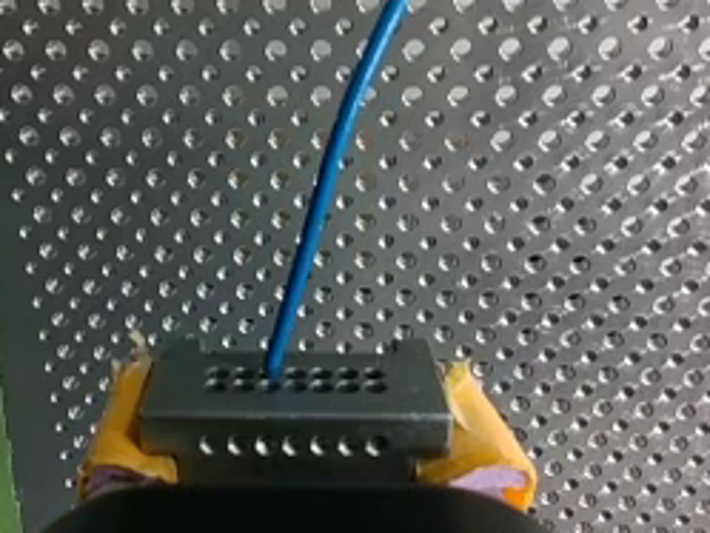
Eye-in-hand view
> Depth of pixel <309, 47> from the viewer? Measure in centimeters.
I'd say 37.3 centimeters.
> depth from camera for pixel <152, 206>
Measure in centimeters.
41.0 centimeters from the camera.
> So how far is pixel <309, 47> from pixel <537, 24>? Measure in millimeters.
Roughly 96 millimeters in a straight line.
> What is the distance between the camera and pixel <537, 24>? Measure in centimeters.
The camera is 36.8 centimeters from pixel <537, 24>.
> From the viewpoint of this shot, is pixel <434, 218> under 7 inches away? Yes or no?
no
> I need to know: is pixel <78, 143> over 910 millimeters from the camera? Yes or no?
no
